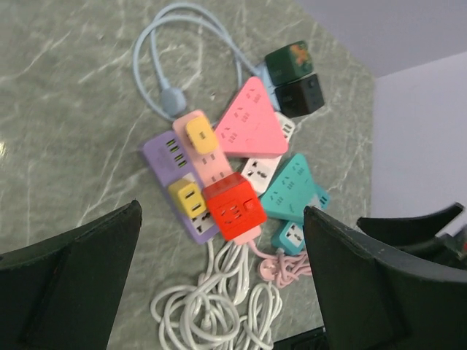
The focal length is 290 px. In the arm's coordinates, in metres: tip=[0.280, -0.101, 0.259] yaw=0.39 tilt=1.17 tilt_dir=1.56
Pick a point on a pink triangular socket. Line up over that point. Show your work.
Pink triangular socket: at (249, 130)
Spot straight below the gripper: (86, 210)
Offset right in the image ≈ 0.208 m
Offset up in the image ≈ 0.125 m
Image right, in the arm's axes = (cos(yaw), sin(yaw)) = (cos(0.39), sin(0.39)) = (0.925, 0.380)
Image up, in the arm's axes = (-sin(yaw), cos(yaw)) = (-0.380, 0.925)
Move = offset right × image right + offset up × image up = 0.208 × (0.925, 0.380) + 0.125 × (-0.380, 0.925) = (0.145, 0.195) m
Target = tip + move = (0.280, -0.101) + (0.145, 0.195) = (0.425, 0.094) m
Distance to move = √(0.145² + 0.195²) = 0.243 m
Already lined up (within 0.02 m)? 0.243 ≥ 0.02, so no
